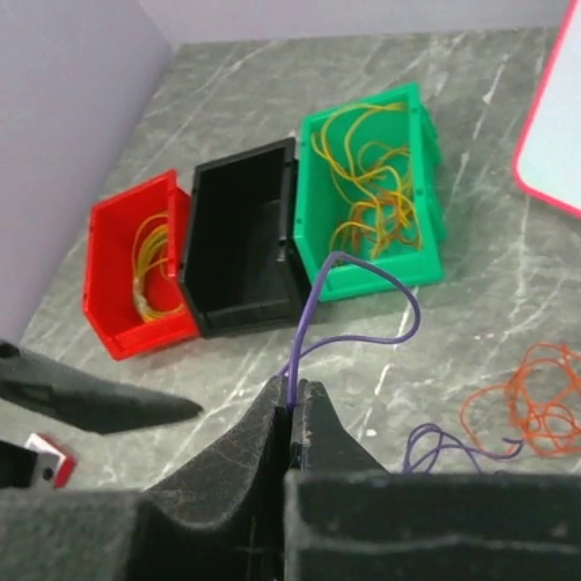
Input: Moving sideways at a steady speed, the small red box seen at <132, 337> would exit the picture slowest by heading which way, left or right?
Output: right
Input: Which way, right or left, should the robot turn its wrist to bring the small red box seen at <132, 337> to the middle of the picture?
Output: left
